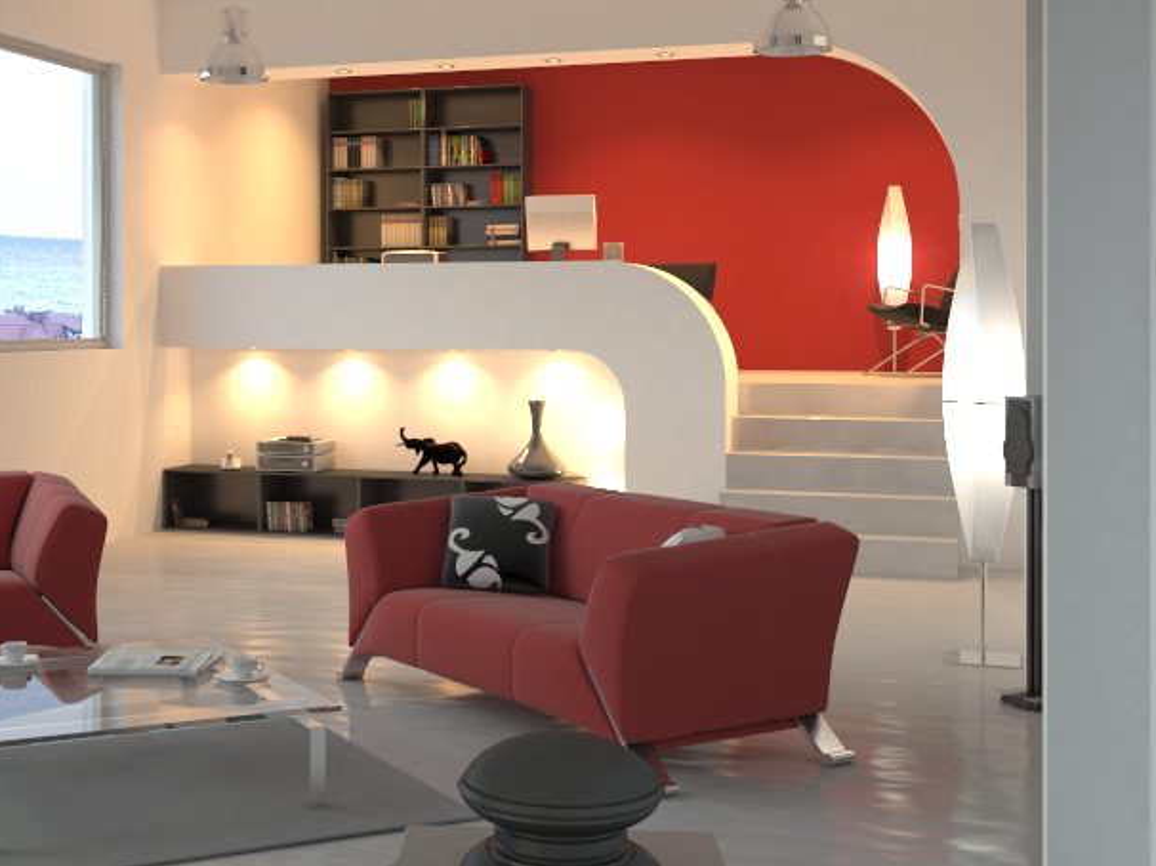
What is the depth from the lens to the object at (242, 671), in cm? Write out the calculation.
Opposite edges: (214, 676), (266, 665)
Real size across the view ≈ 15.9 cm
Size in pixels = √((266 - 214)² + (676 - 665)²) = 53 px
Focal length ≈ 1690 px
Depth = focal length · real size / size in pixels = 1690 · 15.9 / 53 = 507.0 cm
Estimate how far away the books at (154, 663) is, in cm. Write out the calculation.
Opposite edges: (91, 662), (215, 664)
Real size across the view ≈ 38.8 cm
Size in pixels = √((215 - 91)² + (664 - 662)²) = 124 px
Depth = focal length · real size / size in pixels = 1690 · 38.8 / 124 = 528.8 cm
